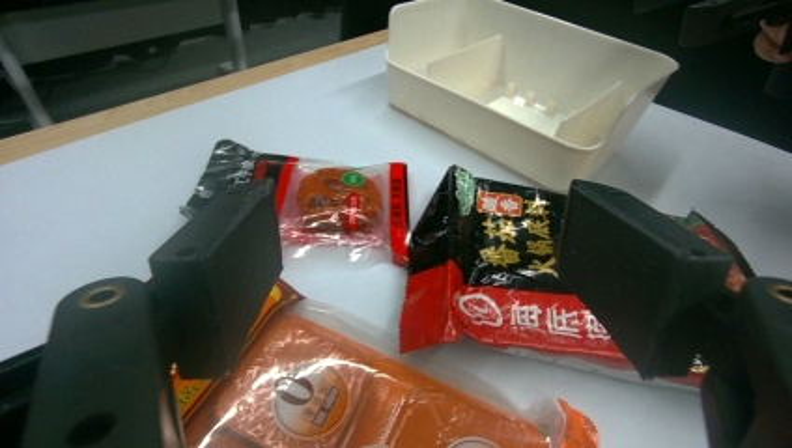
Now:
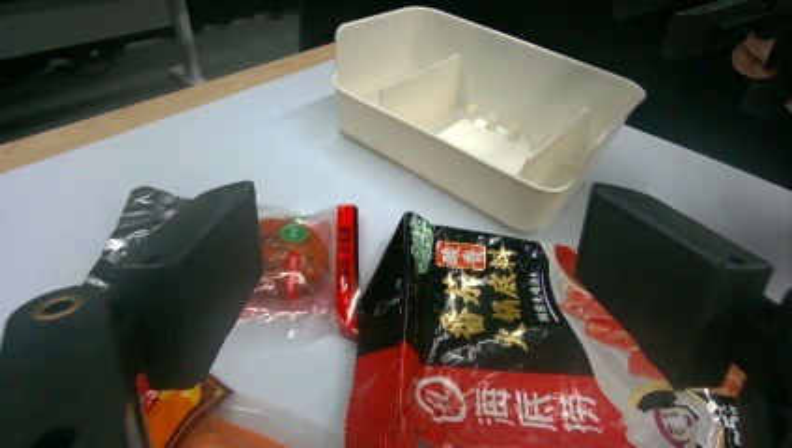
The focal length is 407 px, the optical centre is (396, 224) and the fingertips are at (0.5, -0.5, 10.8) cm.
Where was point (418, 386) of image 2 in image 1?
[461, 300]
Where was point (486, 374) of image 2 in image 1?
[520, 294]
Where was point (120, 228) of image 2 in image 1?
[208, 172]
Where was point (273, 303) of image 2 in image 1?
[337, 231]
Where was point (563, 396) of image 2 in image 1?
[588, 313]
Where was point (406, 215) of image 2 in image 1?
[451, 168]
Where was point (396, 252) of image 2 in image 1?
[443, 197]
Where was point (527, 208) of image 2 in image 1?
[561, 166]
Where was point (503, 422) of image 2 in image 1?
[534, 330]
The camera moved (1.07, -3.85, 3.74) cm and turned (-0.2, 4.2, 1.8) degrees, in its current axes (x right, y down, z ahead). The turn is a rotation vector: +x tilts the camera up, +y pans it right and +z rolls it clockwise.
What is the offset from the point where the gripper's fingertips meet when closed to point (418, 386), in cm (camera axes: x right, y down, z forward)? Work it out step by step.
In image 1: (461, 300)
Lens distortion: small
With the camera's turn undone = (461, 300) rotated by (0.2, -4.2, -1.8) degrees = (433, 296)
Shift in y = 296 - 386 = -90 px
Pixels from centre = 296 - 224 = 72 px
Depth = (focal length * move down - pixels from centre * move ahead) / shift = (407 * (-3.85) - 72 * 3.74) / (-90) = (-1566.95 - 269.28) / (-90) = -1836.23 / (-90) = 20.4 cm
Right of the camera = (x - centre x) * depth / focal length = (418 - 396) * 20.4 / 407 = 1.1 cm
Down from the camera = (y - centre y) * depth / focal length = (386 - 224) * 20.4 / 407 = 8.1 cm
From the fingertips = (right, down, depth) - fingertips = (1.1, 8.1, 20.4) - (0.5, -0.5, 10.8) = (0.6, 8.6, 9.6) cm
Is that point where the fingertips would close? no
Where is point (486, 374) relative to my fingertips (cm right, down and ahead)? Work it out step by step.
In image 1: (520, 294)
Lens distortion: small
With the camera's turn undone = (520, 294) rotated by (0.2, -4.2, -1.8) degrees = (490, 288)
Shift in y = 288 - 374 = -86 px
Pixels from centre = 288 - 224 = 64 px
Depth = (focal length * move down - pixels from centre * move ahead) / shift = (407 * (-3.85) - 64 * 3.74) / (-86) = (-1566.95 - 239.36) / (-86) = -1806.31 / (-86) = 21.0 cm
Right of the camera = (x - centre x) * depth / focal length = (486 - 396) * 21.0 / 407 = 4.6 cm
Down from the camera = (y - centre y) * depth / focal length = (374 - 224) * 21.0 / 407 = 7.7 cm
From the fingertips = (right, down, depth) - fingertips = (4.6, 7.7, 21.0) - (0.5, -0.5, 10.8) = (4.1, 8.2, 10.2) cm
Is that point where the fingertips would close? no
